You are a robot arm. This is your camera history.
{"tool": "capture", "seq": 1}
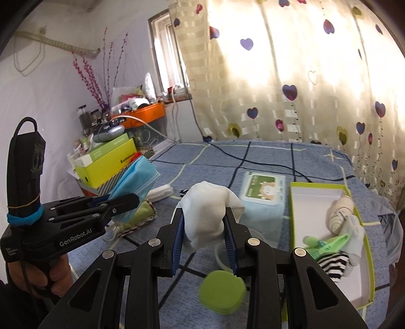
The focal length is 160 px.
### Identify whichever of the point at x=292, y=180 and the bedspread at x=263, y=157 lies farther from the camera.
bedspread at x=263, y=157

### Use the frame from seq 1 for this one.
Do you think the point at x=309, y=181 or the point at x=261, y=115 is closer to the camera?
point at x=309, y=181

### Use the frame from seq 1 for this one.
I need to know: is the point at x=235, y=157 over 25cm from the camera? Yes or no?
Yes.

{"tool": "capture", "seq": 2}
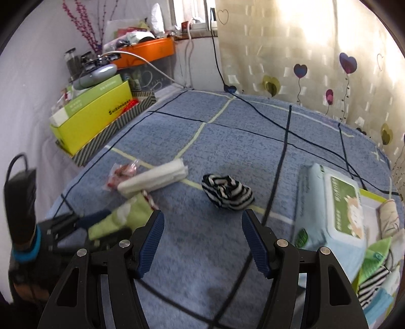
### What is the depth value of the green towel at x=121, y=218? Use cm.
16.5

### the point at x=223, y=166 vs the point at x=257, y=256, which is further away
point at x=223, y=166

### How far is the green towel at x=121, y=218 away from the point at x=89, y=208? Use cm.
10.4

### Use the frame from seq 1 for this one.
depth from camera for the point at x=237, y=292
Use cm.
13.1

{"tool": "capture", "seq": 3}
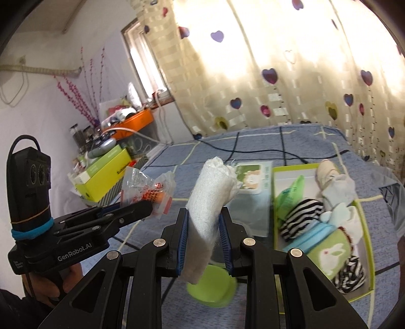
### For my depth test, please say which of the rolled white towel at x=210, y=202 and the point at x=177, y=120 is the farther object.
point at x=177, y=120

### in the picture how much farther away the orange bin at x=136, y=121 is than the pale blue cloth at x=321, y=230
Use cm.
52.5

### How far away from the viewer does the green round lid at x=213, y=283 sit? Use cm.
14.3

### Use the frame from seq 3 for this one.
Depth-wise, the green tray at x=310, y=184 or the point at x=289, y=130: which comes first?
green tray at x=310, y=184

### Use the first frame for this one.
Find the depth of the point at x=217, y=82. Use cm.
51.6

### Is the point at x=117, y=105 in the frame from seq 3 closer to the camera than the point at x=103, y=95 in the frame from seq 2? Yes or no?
No.

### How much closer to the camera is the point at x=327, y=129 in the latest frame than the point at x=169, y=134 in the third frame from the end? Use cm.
46.7

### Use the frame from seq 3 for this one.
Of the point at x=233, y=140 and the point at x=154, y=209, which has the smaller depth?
point at x=154, y=209

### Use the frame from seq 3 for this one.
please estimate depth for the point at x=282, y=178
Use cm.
31.2

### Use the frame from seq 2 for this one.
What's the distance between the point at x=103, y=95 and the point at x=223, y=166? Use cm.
39.7

